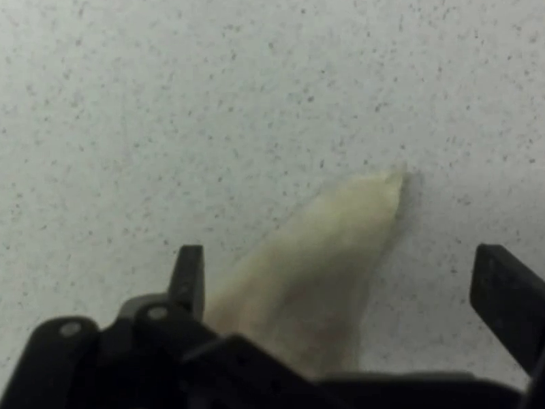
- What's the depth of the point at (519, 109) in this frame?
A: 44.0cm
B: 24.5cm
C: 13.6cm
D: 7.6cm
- B
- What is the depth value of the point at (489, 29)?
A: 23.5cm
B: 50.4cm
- A
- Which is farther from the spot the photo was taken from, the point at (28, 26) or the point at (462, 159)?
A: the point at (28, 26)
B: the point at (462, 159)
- B
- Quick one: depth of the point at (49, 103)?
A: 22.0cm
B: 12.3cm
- A
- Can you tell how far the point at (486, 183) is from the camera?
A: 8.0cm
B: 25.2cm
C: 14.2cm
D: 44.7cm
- B
